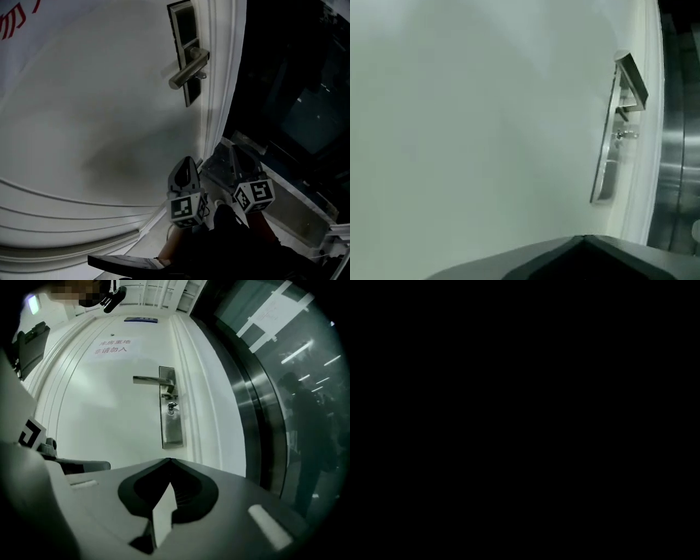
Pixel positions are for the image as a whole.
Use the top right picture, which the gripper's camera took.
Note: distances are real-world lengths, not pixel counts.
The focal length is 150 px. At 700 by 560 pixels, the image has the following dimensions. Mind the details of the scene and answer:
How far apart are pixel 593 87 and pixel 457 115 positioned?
20.6 cm

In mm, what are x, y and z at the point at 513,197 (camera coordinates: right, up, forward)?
(-14, -57, 157)

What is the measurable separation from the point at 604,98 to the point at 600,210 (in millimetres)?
211

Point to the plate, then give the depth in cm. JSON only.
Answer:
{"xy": [617, 134], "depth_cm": 25.9}

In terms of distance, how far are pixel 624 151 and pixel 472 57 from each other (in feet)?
0.975

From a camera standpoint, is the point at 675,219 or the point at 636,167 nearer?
the point at 636,167

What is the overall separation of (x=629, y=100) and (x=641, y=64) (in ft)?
0.636

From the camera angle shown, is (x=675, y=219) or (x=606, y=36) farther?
(x=675, y=219)

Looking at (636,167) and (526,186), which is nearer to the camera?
(526,186)

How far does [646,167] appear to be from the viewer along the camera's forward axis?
276 mm

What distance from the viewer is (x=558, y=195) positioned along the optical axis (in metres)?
0.189

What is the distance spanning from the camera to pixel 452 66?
135 millimetres

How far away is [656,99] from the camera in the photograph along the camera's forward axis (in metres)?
0.320

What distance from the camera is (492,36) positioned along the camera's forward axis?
0.153 meters

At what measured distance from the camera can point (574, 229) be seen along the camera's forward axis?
0.659 ft

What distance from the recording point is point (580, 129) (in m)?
0.218

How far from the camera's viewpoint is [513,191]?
0.518 feet

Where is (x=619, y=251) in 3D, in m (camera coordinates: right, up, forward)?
(0.045, -0.060, 0.058)
